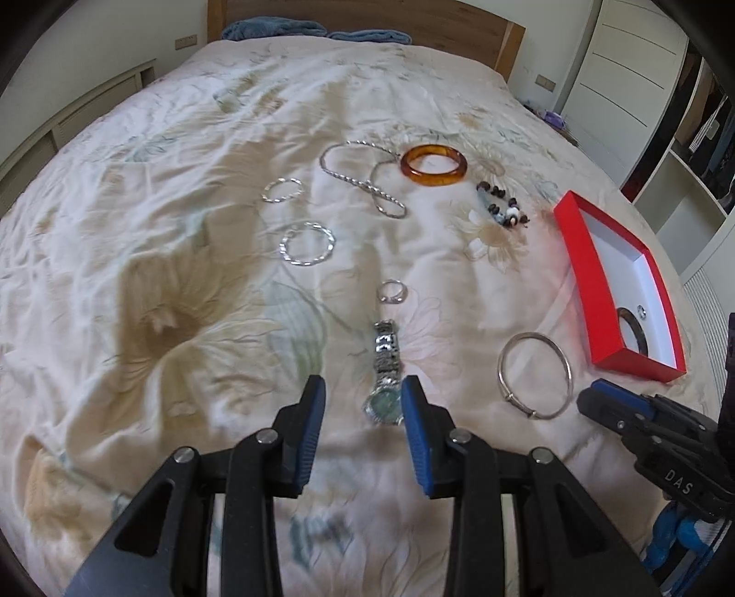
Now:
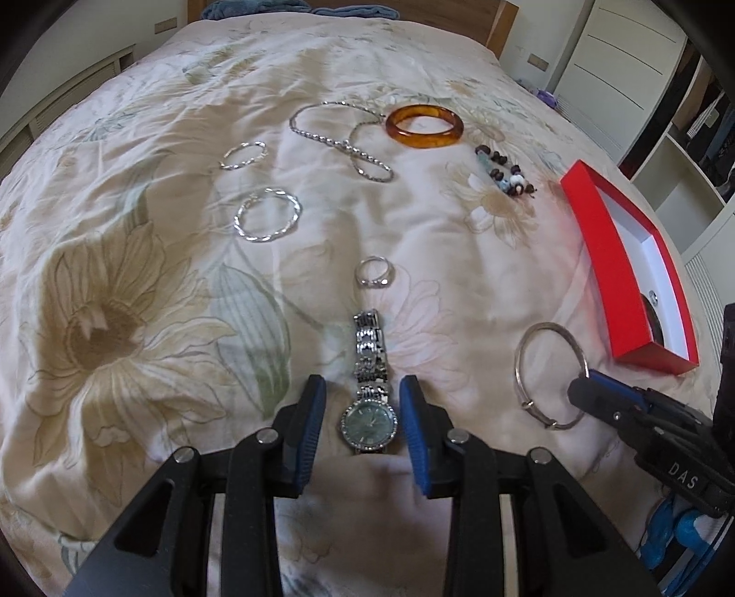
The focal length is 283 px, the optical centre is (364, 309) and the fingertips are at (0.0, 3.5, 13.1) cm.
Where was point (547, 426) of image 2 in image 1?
[529, 416]
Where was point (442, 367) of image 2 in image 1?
[441, 360]
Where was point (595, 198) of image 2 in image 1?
[581, 227]
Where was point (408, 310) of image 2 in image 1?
[417, 319]
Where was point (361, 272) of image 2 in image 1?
[381, 291]
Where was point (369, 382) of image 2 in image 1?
[386, 372]
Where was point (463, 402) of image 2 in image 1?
[457, 388]
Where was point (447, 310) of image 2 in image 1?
[445, 319]
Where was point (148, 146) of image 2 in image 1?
[200, 176]
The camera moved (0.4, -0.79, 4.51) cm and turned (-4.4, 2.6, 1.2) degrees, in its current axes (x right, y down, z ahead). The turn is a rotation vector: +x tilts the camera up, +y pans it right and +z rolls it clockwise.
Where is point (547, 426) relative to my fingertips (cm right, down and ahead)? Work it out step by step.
Match in image 1: (529, 416)
Lens distortion: too large to triangulate
Estimated depth ≈ 12.0 cm
Right of the camera ≈ 10.0 cm
Down from the camera ≈ 6.4 cm
Offset = (right, down, depth) − fingertips = (10.0, 6.4, 12.0) − (0.0, 3.5, 13.1) = (10.0, 2.9, -1.1) cm
Between the fingers? no
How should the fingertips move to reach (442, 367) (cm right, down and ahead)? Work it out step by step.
Match in image 1: (441, 360)
Lens distortion: small
With the camera's turn undone = (441, 360) rotated by (4.4, -2.6, -1.2) degrees = (427, 336)
Parallax in y = 336 − 367 = -31 px
Pixels from centre = 336 − 309 = 27 px
Depth = (focal length × move down − pixels from centre × move ahead) / parallax = (283 × (-0.79) − 27 × 4.51) / (-31) = (-223.57 − 121.77) / (-31) = -345.34 / (-31) = 11.1 cm
Right of the camera ≈ 3.2 cm
Down from the camera ≈ 2.4 cm
Offset = (right, down, depth) − fingertips = (3.2, 2.4, 11.1) − (0.0, 3.5, 13.1) = (3.2, -1.1, -2.0) cm
Between the fingers? maybe
